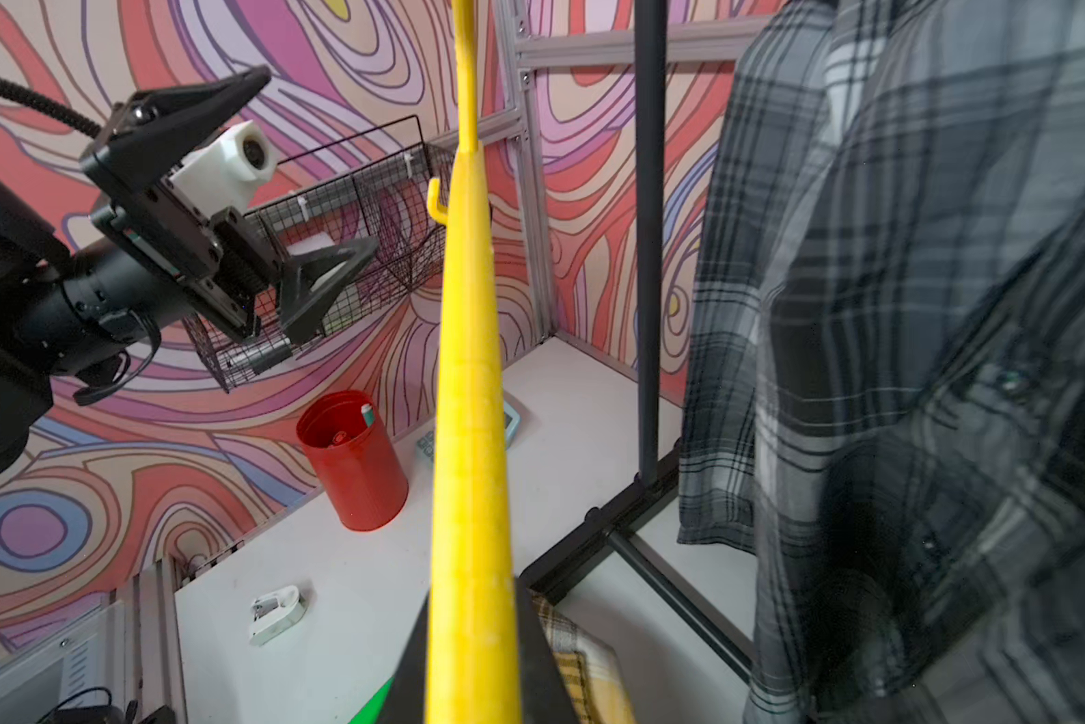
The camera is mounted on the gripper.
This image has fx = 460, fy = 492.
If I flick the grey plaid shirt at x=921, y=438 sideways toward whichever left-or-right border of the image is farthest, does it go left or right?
left
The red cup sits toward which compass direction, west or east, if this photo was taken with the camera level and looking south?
east
